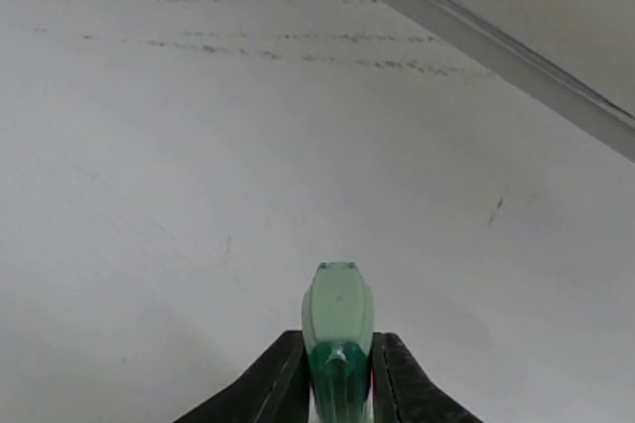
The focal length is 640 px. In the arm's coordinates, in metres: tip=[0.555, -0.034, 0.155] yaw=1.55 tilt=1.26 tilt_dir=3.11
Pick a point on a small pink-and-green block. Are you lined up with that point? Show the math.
Small pink-and-green block: pixel (331, 316)
Where the gripper would land if it went straight down: (339, 344)
Offset right in the image ≈ -0.002 m
Offset up in the image ≈ 0.001 m
Image right, in the arm's axes = (cos(yaw), sin(yaw)) = (cos(1.55), sin(1.55)) = (0.021, 1.000)
Image up, in the arm's axes = (-sin(yaw), cos(yaw)) = (-1.000, 0.021)
Move = offset right · image right + offset up · image up = -0.002 · (0.021, 1.000) + 0.001 · (-1.000, 0.021) = (-0.001, -0.002) m
New position = tip + move = (0.555, -0.034) + (-0.001, -0.002) = (0.554, -0.036) m
Distance to move = √((-0.001)² + (-0.002)²) = 0.002 m
Lined up (within 0.02 m)? 0.002 < 0.02, so yes
